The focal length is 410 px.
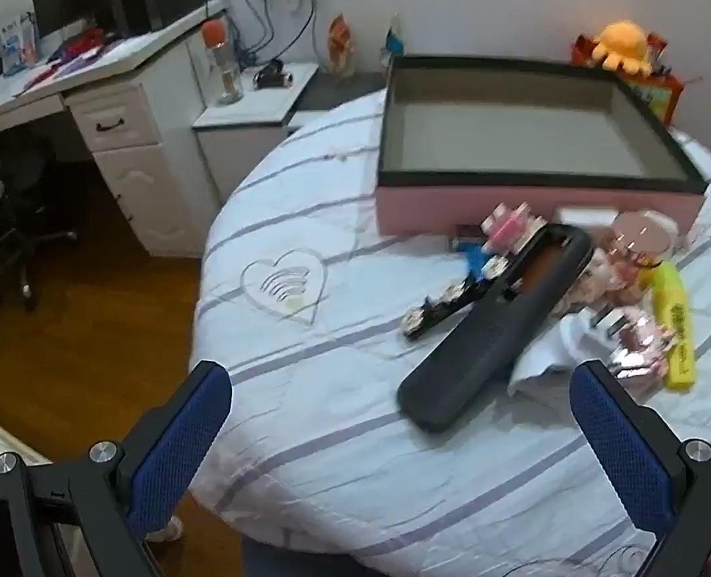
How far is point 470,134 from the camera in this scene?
389mm

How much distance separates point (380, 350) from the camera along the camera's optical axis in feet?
0.84

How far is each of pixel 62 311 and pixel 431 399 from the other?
1548 millimetres

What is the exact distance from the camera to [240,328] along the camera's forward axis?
27.6 cm

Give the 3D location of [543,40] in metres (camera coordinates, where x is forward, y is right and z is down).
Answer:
(1.017, 0.584, -0.778)

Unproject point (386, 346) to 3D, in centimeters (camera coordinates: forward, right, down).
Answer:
(25.6, 1.9, 3.7)

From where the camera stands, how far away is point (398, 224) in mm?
310

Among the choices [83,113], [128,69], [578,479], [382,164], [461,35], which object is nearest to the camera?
[578,479]

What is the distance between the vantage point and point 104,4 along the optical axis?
3.141 ft

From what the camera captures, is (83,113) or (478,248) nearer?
(478,248)

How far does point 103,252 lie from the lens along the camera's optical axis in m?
1.43

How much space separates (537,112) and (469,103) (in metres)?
0.08

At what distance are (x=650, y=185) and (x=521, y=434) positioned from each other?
0.21 m

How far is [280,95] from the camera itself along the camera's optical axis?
1093 mm

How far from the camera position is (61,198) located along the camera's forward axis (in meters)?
1.48

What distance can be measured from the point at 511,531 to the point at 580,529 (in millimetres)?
39

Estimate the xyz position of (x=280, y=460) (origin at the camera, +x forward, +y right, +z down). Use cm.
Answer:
(22.2, -4.5, 10.1)

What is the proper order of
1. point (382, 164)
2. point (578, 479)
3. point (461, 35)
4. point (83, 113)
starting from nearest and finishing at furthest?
point (578, 479) < point (382, 164) < point (83, 113) < point (461, 35)

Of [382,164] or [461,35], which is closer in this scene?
[382,164]

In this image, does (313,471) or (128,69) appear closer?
(313,471)

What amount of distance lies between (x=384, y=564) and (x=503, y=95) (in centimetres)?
47.8

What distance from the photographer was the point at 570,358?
190mm

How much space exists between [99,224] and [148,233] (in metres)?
0.51
